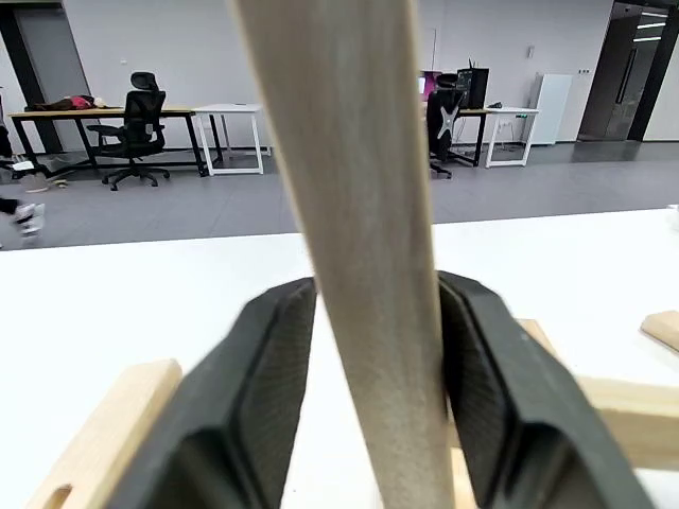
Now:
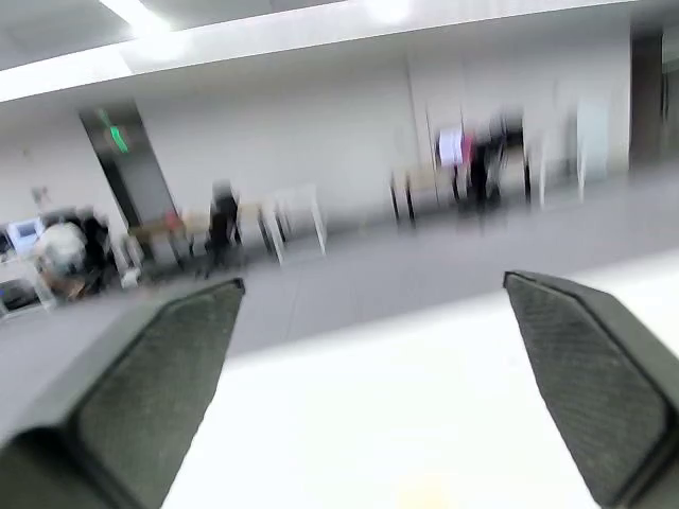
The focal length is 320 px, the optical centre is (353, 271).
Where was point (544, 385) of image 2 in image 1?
on the gripper
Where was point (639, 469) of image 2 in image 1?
on the gripper
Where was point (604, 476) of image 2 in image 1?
on the gripper
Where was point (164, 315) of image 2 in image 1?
on the gripper
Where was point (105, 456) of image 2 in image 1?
on the gripper
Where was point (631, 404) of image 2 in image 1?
on the gripper
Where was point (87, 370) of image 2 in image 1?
on the gripper
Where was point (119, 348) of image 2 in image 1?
on the gripper
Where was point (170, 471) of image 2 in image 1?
on the gripper
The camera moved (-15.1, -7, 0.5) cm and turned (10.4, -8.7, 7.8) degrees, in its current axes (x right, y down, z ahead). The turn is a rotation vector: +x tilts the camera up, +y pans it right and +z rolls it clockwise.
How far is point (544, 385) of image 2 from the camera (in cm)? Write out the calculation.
Match in image 1: it moves with the camera, so can't triangulate
Depth by eye ≈ 8.1 cm
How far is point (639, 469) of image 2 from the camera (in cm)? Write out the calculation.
Match in image 1: it moves with the camera, so can't triangulate
Depth by eye ≈ 5.1 cm
